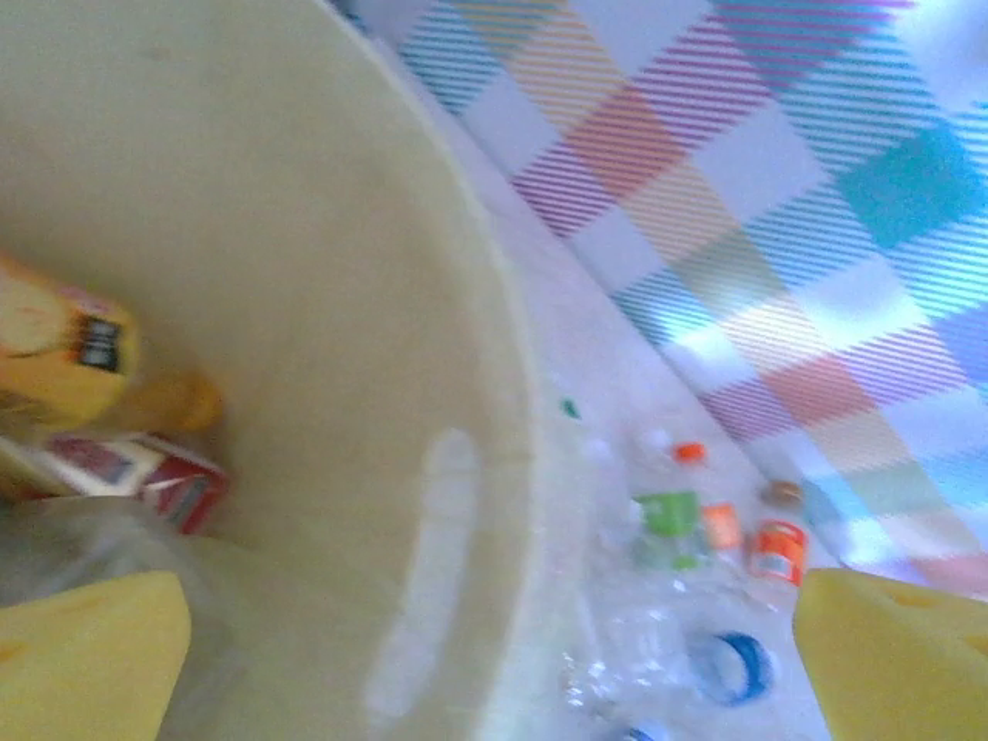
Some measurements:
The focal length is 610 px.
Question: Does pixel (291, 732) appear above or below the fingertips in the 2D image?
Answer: below

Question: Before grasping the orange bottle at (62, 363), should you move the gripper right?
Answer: no

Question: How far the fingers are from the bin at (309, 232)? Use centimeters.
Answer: 16.5 cm

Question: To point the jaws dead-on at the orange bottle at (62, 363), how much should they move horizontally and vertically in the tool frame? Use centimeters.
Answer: left 16.9 cm, then down 2.9 cm

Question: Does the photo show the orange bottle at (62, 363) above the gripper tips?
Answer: yes

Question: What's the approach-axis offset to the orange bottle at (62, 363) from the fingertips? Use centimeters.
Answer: 14.9 cm

